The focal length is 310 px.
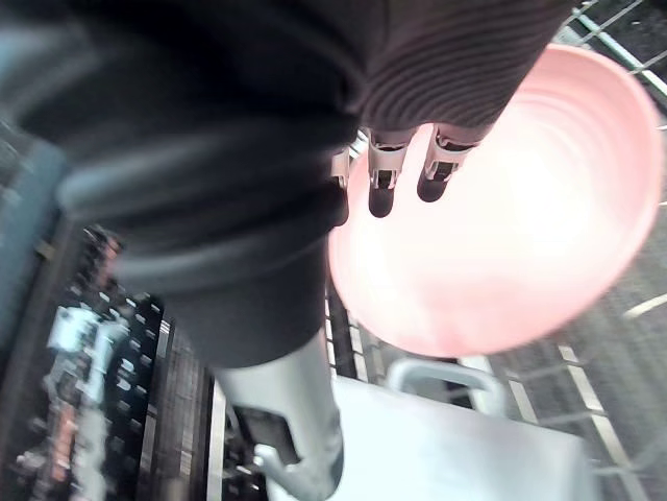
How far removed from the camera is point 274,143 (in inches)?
1.63

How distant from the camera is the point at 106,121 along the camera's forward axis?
0.035 meters

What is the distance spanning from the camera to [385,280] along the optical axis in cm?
23.4

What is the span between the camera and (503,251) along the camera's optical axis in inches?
7.95

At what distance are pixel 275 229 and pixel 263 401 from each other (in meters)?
0.042

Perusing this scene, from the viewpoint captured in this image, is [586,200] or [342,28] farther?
[586,200]

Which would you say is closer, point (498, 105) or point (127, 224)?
point (127, 224)

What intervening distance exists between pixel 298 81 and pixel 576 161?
0.677 feet

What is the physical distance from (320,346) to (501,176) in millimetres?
204

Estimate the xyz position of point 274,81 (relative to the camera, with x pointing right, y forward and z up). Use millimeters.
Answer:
(-7, 42, 24)

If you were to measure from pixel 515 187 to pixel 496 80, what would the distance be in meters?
0.164

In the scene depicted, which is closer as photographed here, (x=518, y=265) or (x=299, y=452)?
(x=299, y=452)

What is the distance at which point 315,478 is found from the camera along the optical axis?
0.085 meters

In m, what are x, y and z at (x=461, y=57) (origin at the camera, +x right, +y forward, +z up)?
(0.025, 0.058, 0.038)

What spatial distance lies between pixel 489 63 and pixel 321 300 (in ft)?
0.183

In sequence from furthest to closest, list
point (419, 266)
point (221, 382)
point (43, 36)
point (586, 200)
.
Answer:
point (419, 266) → point (586, 200) → point (221, 382) → point (43, 36)

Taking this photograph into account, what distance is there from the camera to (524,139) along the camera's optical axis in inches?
8.01

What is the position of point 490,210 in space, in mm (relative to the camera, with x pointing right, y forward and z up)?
(111, 213, 36)

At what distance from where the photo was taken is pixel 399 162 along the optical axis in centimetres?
14.9

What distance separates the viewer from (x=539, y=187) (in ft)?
0.640

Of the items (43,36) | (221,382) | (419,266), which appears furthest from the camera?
(419,266)

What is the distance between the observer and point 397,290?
0.229 meters
